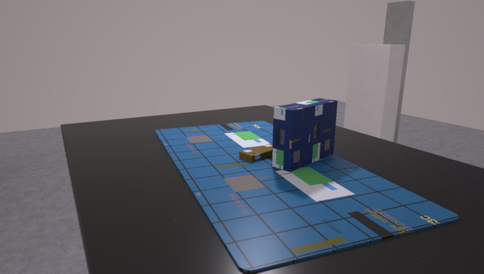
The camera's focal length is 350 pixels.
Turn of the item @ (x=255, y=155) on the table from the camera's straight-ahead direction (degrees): 48
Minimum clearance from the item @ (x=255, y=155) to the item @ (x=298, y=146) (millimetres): 32
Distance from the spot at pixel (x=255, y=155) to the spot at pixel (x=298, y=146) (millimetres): 83
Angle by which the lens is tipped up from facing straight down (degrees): 75
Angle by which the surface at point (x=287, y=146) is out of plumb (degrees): 0
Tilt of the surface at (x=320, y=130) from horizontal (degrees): 90
